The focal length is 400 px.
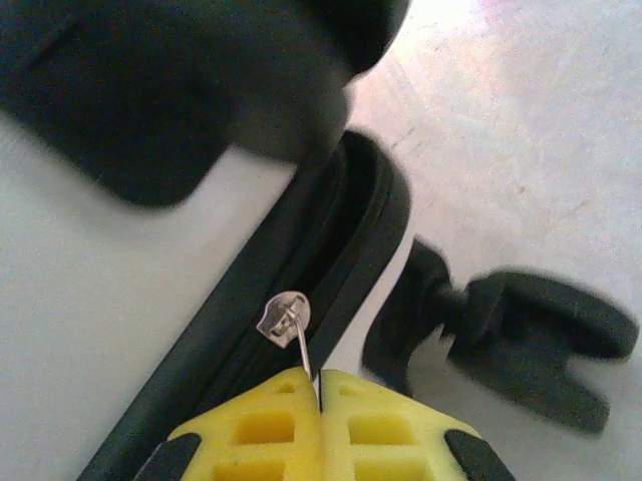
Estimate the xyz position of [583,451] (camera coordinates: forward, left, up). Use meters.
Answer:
(0.154, -0.106, -0.083)

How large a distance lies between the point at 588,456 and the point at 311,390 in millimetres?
141

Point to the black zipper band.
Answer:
[341, 252]

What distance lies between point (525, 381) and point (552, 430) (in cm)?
4.3

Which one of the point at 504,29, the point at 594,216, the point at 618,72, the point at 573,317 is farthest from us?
the point at 504,29

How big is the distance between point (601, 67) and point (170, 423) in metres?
0.313

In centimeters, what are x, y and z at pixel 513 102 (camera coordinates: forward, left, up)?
(28.1, -14.2, 10.0)

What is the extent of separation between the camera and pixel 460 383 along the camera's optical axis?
196 mm

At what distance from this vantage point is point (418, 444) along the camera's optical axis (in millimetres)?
60

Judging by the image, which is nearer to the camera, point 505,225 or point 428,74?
point 505,225

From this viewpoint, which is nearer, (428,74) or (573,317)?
(573,317)

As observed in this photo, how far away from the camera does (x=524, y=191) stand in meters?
0.236

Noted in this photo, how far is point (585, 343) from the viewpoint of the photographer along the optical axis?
0.454ft

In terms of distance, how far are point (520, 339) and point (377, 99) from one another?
304 mm

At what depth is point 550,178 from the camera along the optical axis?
0.755 feet

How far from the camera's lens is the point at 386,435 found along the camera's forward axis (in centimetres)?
7.1

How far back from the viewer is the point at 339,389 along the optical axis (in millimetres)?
79

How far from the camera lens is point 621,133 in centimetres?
22.0
